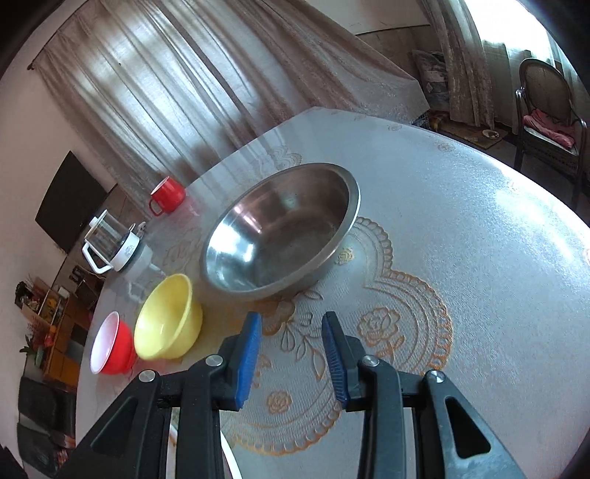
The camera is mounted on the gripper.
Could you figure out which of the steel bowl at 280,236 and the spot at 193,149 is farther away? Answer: spot at 193,149
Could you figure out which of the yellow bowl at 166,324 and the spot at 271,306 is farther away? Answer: yellow bowl at 166,324
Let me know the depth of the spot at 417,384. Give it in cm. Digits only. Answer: 6.4
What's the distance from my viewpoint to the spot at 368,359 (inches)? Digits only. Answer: 3.0
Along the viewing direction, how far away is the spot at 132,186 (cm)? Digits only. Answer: 149.1
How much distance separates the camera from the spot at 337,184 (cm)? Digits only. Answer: 20.1
